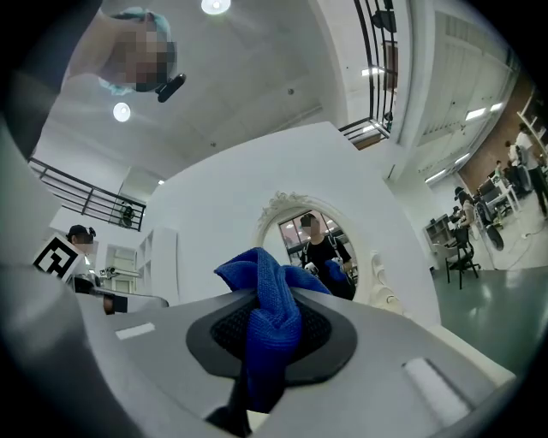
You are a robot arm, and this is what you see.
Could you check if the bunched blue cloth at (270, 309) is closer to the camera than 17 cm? yes
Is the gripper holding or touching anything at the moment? Yes, it appears to be holding a bunched-up blue cloth.
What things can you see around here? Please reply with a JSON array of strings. ["blue cloth", "mirror with ornate frame", "people", "black chair", "black railings", "ceiling lights", "black and white square marker", "white shelves"]
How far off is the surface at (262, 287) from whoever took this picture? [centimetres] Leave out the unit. 8.7
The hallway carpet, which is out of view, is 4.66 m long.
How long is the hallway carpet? The hallway carpet is 4.66 m long.
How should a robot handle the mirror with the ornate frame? Keep the gripper from knocking or scraping the glass and the raised decoration on its frame, as both could be damaged.
